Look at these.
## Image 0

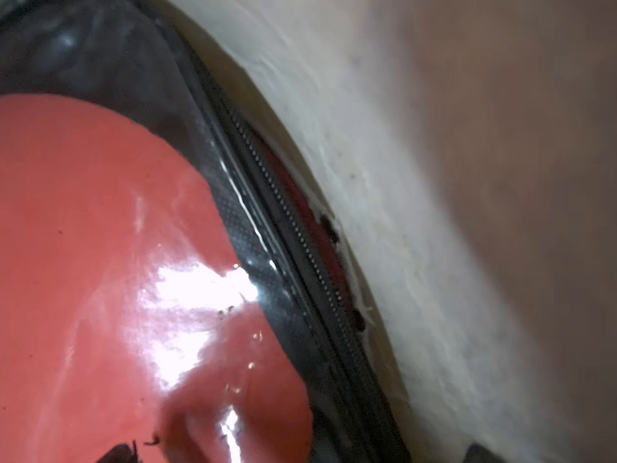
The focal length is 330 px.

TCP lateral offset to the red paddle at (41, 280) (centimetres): left: 9
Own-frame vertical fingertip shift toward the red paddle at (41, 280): up
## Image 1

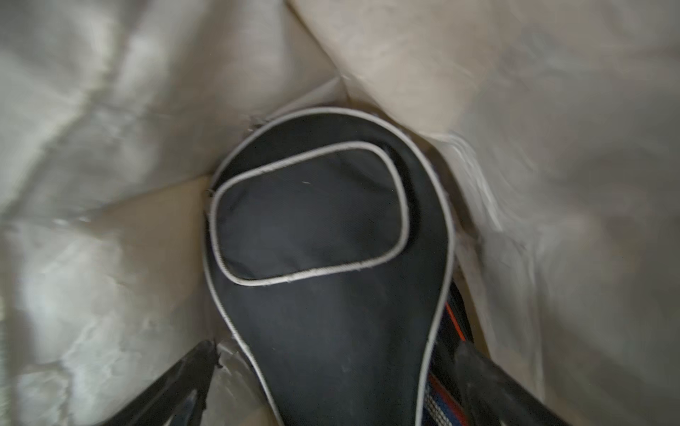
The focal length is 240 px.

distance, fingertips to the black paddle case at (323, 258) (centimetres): 8
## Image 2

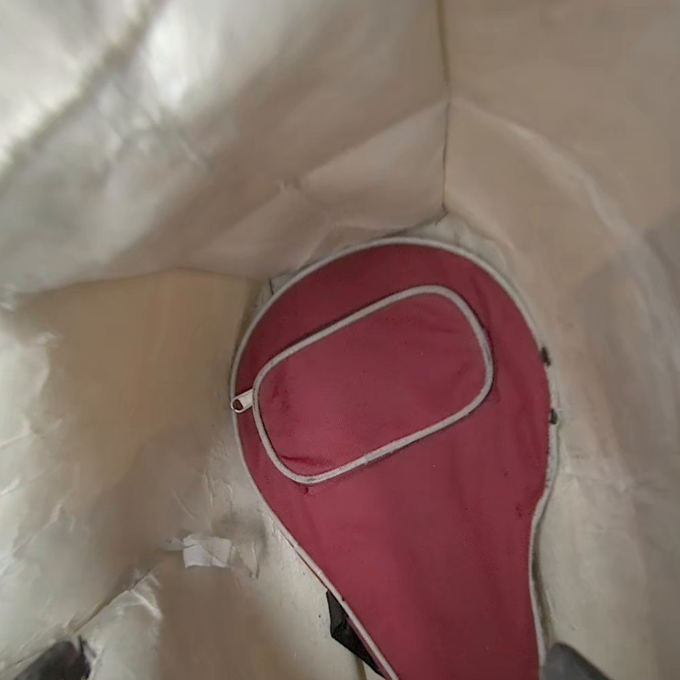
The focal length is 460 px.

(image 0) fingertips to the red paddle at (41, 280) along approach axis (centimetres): 4
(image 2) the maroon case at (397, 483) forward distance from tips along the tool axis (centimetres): 17
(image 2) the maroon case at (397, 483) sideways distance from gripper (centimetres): right: 5
